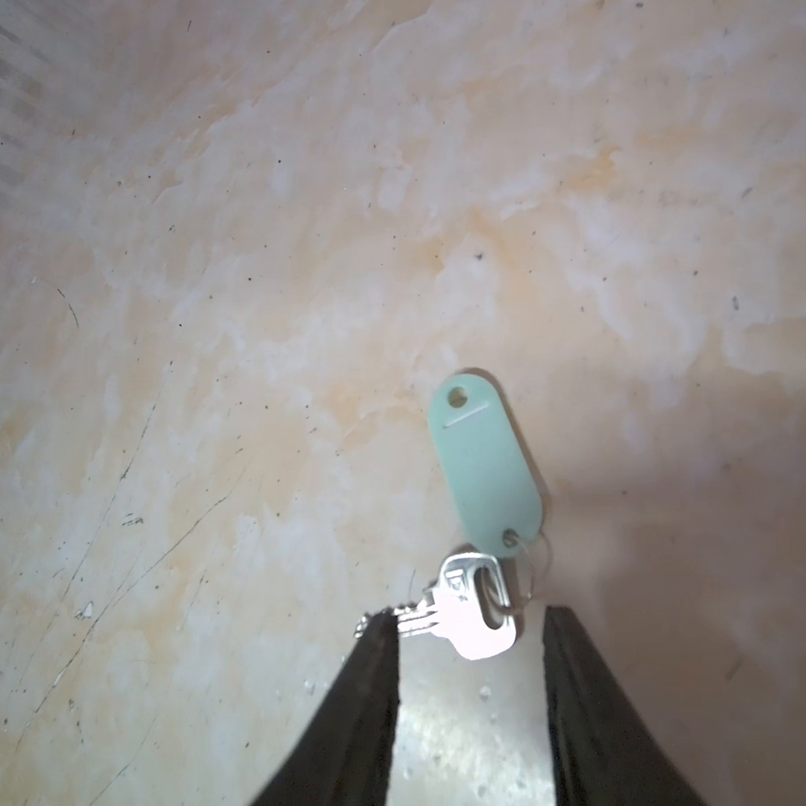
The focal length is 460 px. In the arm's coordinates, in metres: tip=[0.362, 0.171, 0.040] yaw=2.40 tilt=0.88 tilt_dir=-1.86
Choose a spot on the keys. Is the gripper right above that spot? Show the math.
Keys: at (472, 610)
Going straight down, the gripper lands at: (510, 627)
Gap right in the image ≈ -0.010 m
Gap up in the image ≈ 0.003 m
Image right, in the arm's axes = (cos(yaw), sin(yaw)) = (cos(2.40), sin(2.40)) = (-0.737, 0.675)
Image up, in the arm's axes = (-sin(yaw), cos(yaw)) = (-0.675, -0.737)
Move = gap right · image right + gap up · image up = -0.010 · (-0.737, 0.675) + 0.003 · (-0.675, -0.737) = (0.005, -0.009) m
Goal = tip + move = (0.362, 0.171) + (0.005, -0.009) = (0.367, 0.162) m
Distance to move = √(0.005² + (-0.009)²) = 0.010 m
Lined up (within 0.02 m)? 0.010 < 0.02, so yes
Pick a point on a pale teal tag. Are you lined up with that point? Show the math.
Pale teal tag: at (484, 469)
Going straight down, the gripper lands at: (510, 627)
Gap right in the image ≈ -0.006 m
Gap up in the image ≈ 0.038 m
Image right, in the arm's axes = (cos(yaw), sin(yaw)) = (cos(2.40), sin(2.40)) = (-0.737, 0.675)
Image up, in the arm's axes = (-sin(yaw), cos(yaw)) = (-0.675, -0.737)
Move = gap right · image right + gap up · image up = -0.006 · (-0.737, 0.675) + 0.038 · (-0.675, -0.737) = (-0.021, -0.032) m
Goal = tip + move = (0.362, 0.171) + (-0.021, -0.032) = (0.341, 0.139) m
Distance to move = √((-0.021)² + (-0.032)²) = 0.038 m
Lined up (within 0.02 m)? 0.038 ≥ 0.02, so no
